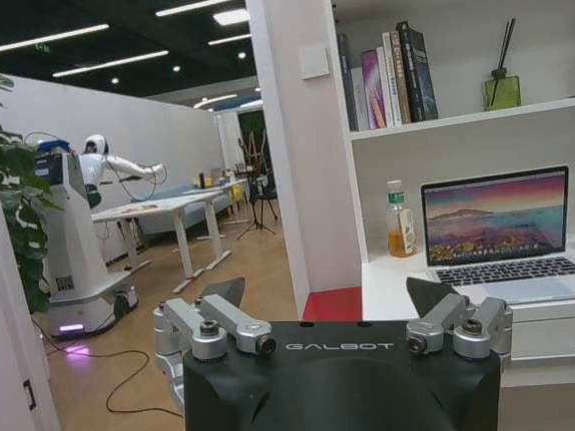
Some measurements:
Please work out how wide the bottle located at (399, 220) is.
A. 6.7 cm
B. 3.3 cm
A

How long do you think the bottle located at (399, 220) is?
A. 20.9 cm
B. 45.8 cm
A

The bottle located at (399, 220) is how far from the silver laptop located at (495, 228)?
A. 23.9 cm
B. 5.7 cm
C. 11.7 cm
A

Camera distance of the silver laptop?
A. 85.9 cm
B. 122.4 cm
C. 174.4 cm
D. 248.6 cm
A

